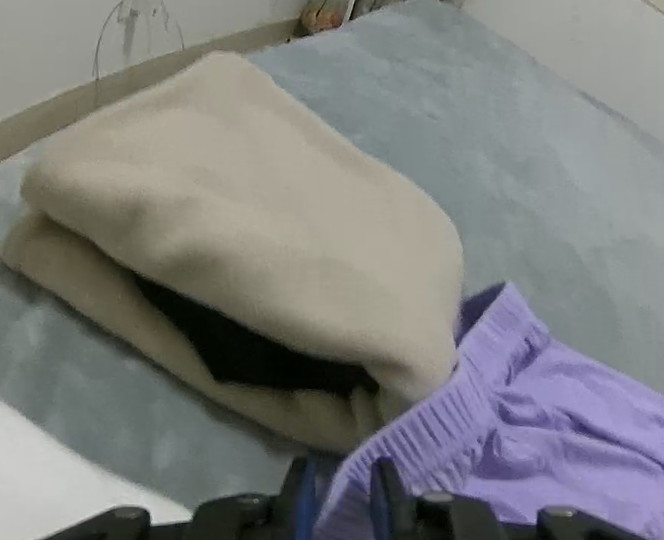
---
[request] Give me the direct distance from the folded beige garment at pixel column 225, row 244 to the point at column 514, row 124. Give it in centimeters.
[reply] 64.1 cm
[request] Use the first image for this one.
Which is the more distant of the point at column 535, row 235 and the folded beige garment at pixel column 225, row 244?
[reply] the point at column 535, row 235
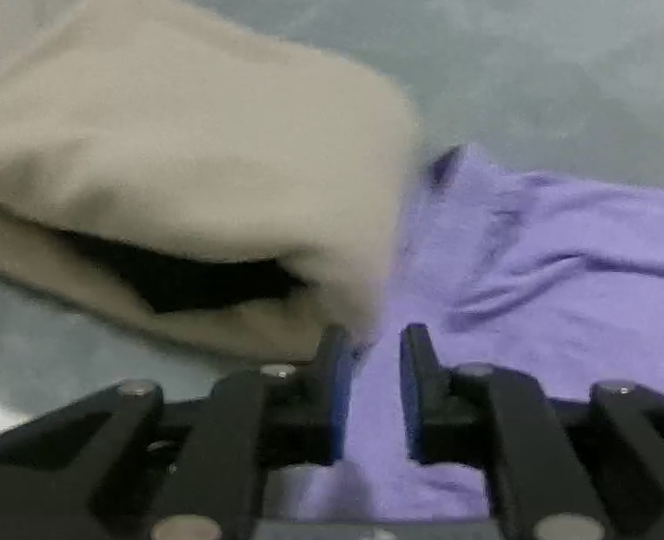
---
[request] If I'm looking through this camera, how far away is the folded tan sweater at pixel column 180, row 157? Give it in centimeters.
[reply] 21.4 cm
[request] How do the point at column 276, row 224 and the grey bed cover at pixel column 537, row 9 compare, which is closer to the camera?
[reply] the point at column 276, row 224
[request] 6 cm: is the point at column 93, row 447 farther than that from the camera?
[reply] yes
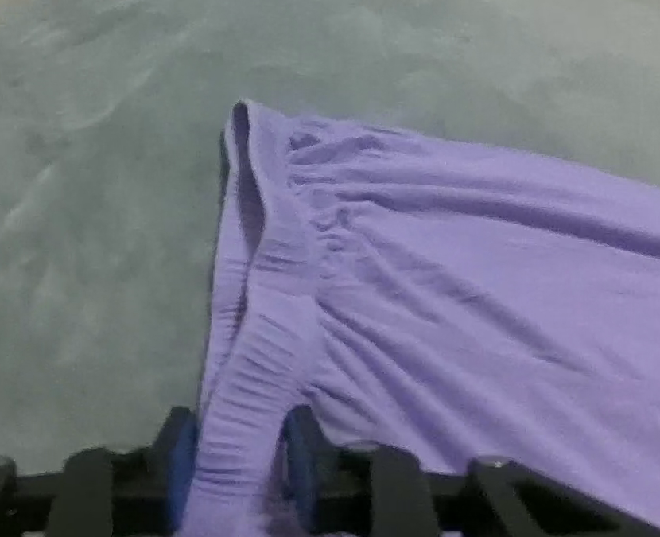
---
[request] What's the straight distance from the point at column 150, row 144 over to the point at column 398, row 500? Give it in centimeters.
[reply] 21.2 cm
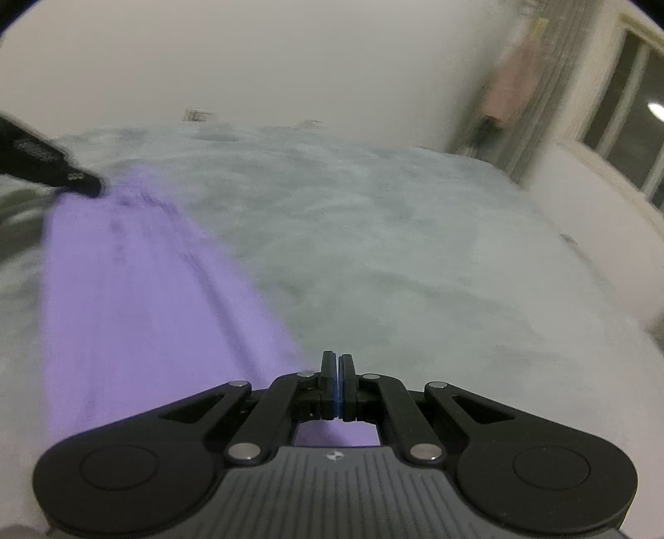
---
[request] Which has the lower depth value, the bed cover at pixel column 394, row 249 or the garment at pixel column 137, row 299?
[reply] the garment
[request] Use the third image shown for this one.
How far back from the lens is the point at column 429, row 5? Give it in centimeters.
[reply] 49.5 cm
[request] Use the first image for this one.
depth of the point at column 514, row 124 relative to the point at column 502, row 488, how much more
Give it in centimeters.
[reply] 50.2 cm
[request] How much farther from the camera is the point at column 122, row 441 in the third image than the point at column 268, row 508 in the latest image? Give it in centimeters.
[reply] 11.3 cm
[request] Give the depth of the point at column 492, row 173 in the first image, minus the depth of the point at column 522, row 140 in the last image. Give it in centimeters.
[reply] -104.3 cm
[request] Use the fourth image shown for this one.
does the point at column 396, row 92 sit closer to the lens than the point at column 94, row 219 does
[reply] no
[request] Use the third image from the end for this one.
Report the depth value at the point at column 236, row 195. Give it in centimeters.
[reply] 20.8 cm
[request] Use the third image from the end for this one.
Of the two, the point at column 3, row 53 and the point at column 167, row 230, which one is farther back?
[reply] the point at column 3, row 53
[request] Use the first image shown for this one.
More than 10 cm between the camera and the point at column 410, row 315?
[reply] yes
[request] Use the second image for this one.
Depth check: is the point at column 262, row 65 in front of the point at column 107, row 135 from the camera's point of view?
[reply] no
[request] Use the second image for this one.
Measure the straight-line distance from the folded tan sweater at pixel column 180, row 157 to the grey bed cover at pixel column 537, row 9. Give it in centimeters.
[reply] 43.6 cm
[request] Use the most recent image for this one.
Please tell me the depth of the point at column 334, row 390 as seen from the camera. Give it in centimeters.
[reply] 9.9 cm
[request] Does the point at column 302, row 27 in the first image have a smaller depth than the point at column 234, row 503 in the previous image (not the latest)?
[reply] no
